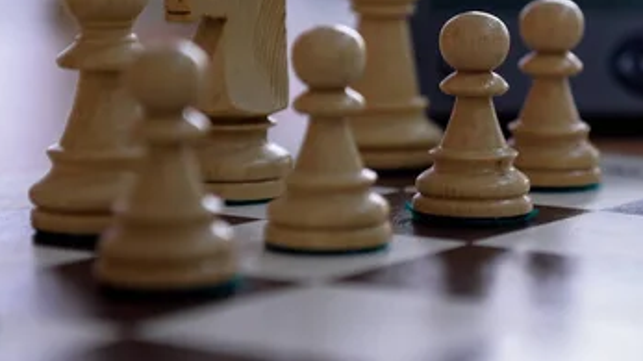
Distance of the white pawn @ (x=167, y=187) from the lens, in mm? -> 464 millimetres
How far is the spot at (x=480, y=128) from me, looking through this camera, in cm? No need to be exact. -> 54 centimetres
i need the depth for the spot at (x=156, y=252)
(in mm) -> 458 millimetres
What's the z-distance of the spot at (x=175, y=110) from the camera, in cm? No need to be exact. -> 46 centimetres
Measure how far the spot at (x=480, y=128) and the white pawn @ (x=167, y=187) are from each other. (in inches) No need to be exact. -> 4 inches
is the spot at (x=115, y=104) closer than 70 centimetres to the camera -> Yes
